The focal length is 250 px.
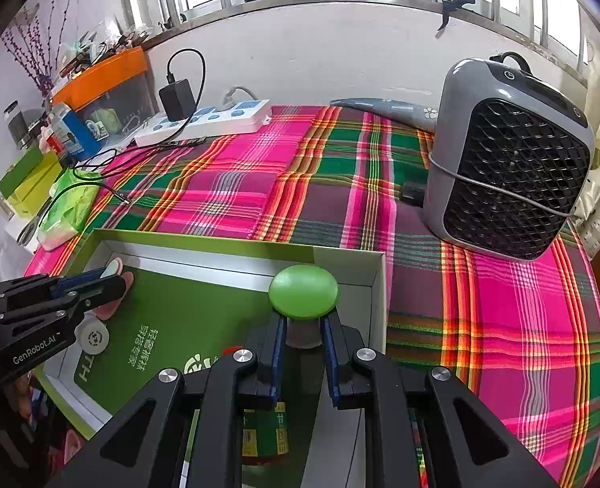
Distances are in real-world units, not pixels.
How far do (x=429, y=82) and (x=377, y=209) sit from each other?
0.385m

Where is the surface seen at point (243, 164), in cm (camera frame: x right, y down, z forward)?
(-6.1, -8.7, 25.4)

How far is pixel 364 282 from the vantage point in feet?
0.463

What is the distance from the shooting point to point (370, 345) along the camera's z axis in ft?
0.394

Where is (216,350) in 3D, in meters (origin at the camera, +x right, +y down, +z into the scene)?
(-0.049, 0.062, 0.128)

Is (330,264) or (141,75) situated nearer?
(330,264)

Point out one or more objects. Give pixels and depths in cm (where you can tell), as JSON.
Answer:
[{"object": "grey fan heater", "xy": [509, 158]}, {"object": "green-domed knob", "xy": [304, 291], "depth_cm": 10.6}]

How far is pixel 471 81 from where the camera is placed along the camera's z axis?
0.081m

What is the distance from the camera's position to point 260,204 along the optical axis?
205 millimetres

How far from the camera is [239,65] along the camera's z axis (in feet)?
1.377

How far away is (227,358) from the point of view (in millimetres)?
75

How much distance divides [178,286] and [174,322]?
0.028 metres

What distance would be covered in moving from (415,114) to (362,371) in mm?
312

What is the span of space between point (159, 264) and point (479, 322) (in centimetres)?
23.3

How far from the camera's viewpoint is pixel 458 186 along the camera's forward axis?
0.390ft

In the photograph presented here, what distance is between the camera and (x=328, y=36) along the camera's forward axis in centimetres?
34.2

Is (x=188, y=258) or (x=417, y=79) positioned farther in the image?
(x=417, y=79)

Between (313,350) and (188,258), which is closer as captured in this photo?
(313,350)
